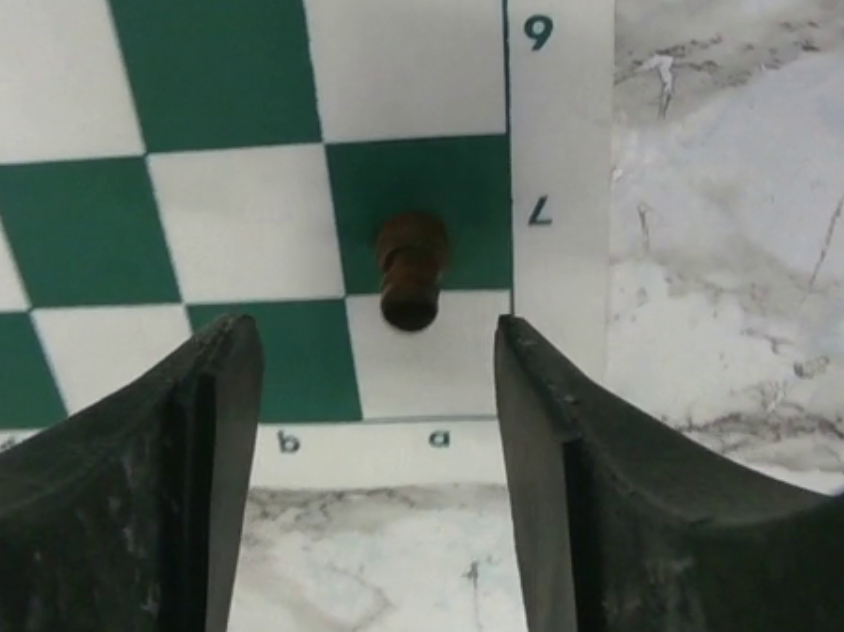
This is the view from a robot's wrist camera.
how far in front of the tool tip is the board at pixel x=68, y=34, along the approach
(Unit: cm) Just the number. 4.6
Determine if the board is positioned left of the end effector. Write 1 for yes and 0 for no. 1
